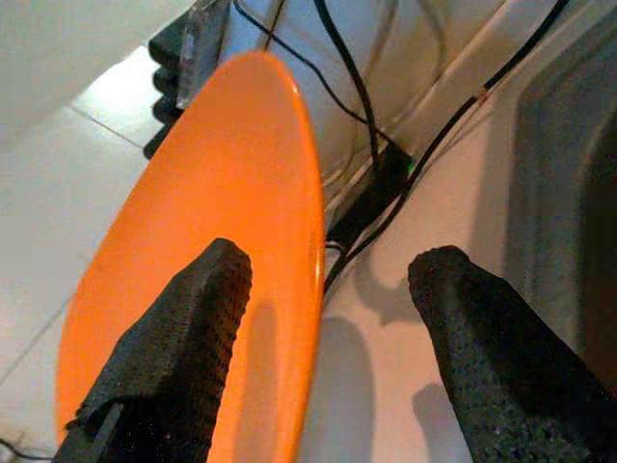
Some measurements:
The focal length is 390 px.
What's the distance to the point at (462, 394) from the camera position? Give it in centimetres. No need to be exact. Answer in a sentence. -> The point at (462, 394) sits 7 centimetres from the camera.
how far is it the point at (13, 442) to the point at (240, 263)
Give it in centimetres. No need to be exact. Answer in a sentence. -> The Euclidean distance from the point at (13, 442) to the point at (240, 263) measures 74 centimetres.
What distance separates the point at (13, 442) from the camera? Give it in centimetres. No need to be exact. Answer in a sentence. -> From the viewpoint of this photo, the point at (13, 442) is 59 centimetres away.
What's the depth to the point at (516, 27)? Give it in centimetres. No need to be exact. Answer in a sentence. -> From where the picture was taken, the point at (516, 27) is about 28 centimetres away.
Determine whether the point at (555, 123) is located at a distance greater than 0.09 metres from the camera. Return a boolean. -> True
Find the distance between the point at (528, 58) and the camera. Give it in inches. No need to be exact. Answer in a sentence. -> The distance between the lens and the point at (528, 58) is 11 inches.
